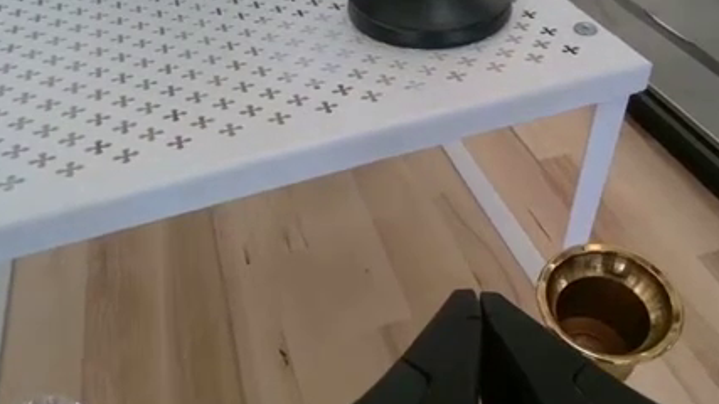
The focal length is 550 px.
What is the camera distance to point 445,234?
0.34 m

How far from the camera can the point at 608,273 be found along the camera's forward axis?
12.9 cm

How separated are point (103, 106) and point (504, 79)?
0.448 ft

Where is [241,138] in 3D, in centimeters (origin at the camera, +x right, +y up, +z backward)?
(-3.6, 2.0, -17.8)

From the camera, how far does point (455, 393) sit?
63mm

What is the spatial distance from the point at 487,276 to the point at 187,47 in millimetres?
200

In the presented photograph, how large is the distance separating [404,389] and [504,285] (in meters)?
0.26

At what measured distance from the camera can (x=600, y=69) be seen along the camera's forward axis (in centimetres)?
19.0

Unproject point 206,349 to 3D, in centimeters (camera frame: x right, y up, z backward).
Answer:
(-8.0, -7.9, -30.1)

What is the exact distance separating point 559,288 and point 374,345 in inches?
6.95

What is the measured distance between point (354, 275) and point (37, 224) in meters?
0.19

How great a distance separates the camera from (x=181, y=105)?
0.19 meters

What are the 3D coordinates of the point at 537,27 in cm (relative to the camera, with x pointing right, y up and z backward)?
(7.2, 7.0, -21.4)

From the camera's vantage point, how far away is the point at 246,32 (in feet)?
0.75

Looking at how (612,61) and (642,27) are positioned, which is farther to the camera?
(642,27)

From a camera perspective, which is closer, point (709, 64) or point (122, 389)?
point (122, 389)

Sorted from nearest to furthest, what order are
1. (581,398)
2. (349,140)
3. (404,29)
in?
(581,398), (349,140), (404,29)

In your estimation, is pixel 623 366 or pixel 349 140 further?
pixel 349 140

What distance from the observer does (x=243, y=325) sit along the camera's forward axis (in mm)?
309

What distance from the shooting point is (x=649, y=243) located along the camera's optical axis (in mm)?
324

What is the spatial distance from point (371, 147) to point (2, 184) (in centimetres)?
10.7

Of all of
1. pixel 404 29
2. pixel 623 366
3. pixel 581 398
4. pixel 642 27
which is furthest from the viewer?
pixel 642 27

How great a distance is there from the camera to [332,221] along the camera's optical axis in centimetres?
36.1
